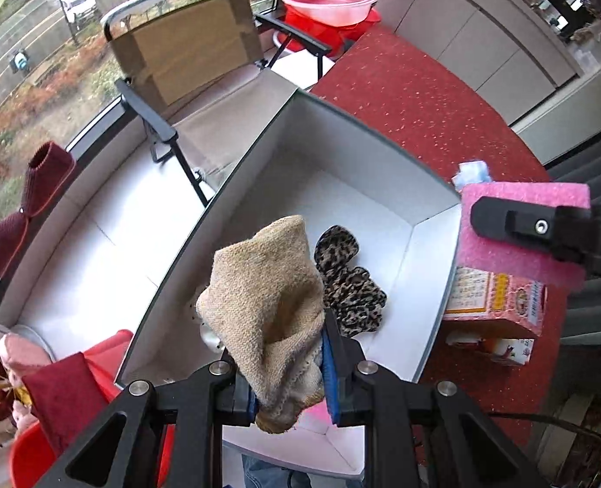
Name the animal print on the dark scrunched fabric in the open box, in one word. Leopard
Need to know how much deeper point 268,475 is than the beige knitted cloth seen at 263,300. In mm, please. 258 millimeters
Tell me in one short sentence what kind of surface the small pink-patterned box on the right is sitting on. The small patterned box is on a red speckled countertop.
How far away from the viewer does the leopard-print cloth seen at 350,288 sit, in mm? 243 millimeters
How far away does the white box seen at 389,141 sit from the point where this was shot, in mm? 223 millimeters
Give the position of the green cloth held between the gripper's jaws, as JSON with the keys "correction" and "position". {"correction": "the cloth between the jaws is beige, not green", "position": "over the open box"}
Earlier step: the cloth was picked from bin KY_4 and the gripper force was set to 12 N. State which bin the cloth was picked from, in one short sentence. The cloth was picked from bin KY_4.
